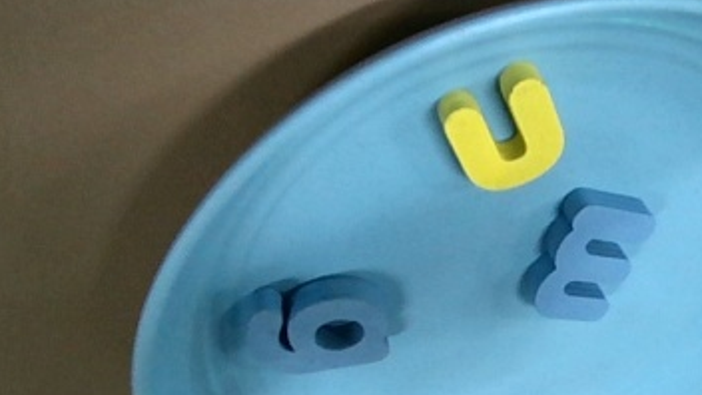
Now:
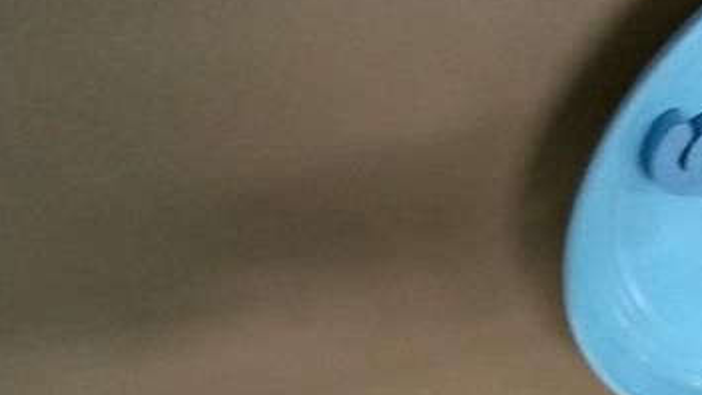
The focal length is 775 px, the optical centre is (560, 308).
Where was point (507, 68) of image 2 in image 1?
[33, 284]
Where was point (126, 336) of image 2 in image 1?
out of view
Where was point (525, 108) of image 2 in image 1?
[80, 317]
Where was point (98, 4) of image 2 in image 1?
out of view
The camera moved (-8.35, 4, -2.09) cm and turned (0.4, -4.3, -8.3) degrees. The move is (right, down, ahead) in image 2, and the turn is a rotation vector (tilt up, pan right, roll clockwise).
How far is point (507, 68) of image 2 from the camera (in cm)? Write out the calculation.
In image 1: (33, 284)
Lens distortion: too large to triangulate
Depth by eye ≈ 18.9 cm
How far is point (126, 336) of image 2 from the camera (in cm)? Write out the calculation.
In image 1: out of view, so can't triangulate
Depth by eye ≈ 22.9 cm
